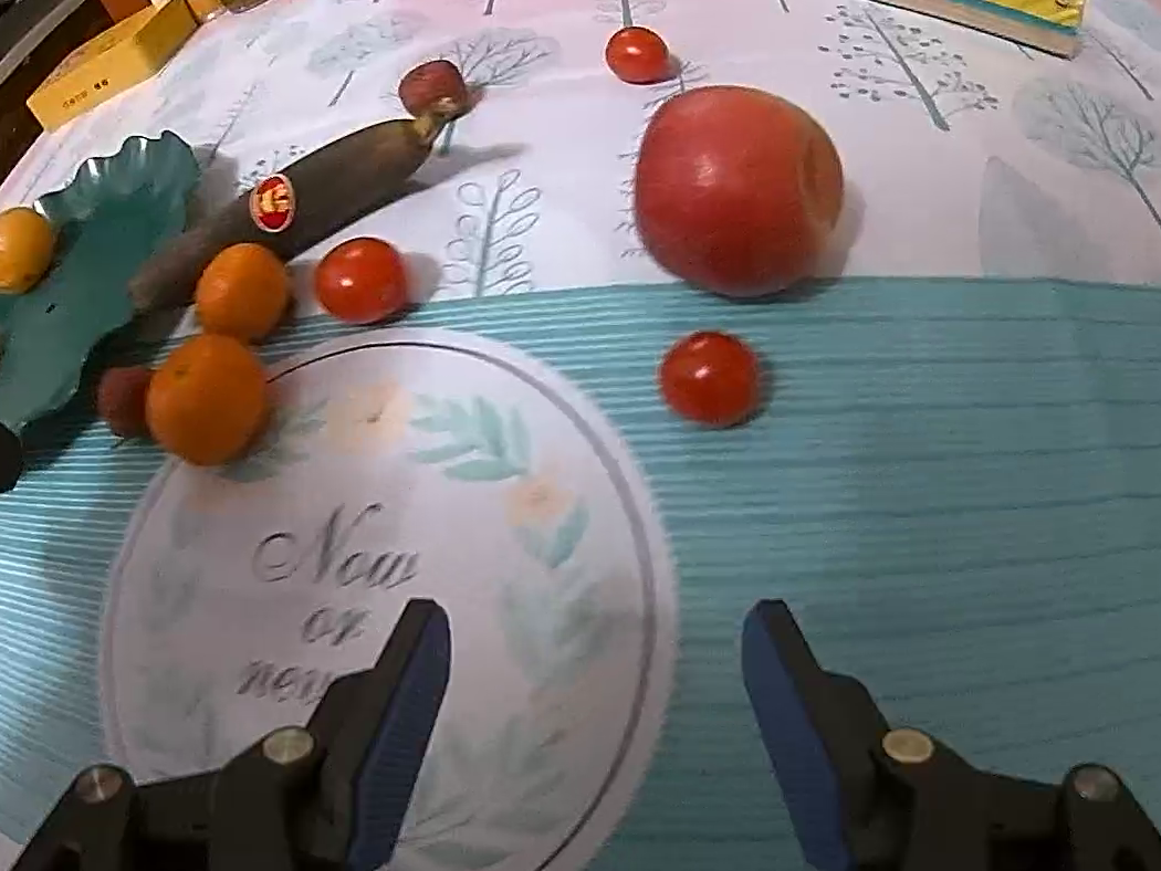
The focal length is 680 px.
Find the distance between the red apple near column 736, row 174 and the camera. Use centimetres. 16.9 centimetres
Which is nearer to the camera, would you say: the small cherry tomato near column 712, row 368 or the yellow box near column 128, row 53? The small cherry tomato
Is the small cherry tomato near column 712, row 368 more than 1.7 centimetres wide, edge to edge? Yes
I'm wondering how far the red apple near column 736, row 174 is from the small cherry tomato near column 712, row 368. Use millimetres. 53 millimetres
